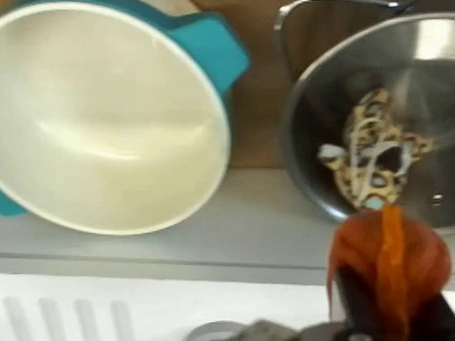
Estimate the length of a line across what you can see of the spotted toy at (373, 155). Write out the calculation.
True span ≈ 4.5 cm
Endpoints: (340, 193), (401, 125)
Span in pixels = √((401 − 340)² + (193 − 125)²) = 91 px
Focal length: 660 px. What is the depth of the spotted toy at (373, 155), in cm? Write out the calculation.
Distance = focal length × true span ÷ span in pixels = 660 × 4.5 ÷ 91 = 32.6 cm
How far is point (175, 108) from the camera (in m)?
0.34
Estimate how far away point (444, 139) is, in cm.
33.1
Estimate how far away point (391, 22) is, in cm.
27.5
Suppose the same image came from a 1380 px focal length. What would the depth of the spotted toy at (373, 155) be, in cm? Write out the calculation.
Distance = focal length × true span ÷ span in pixels = 1380 × 4.5 ÷ 91 = 68.2 cm
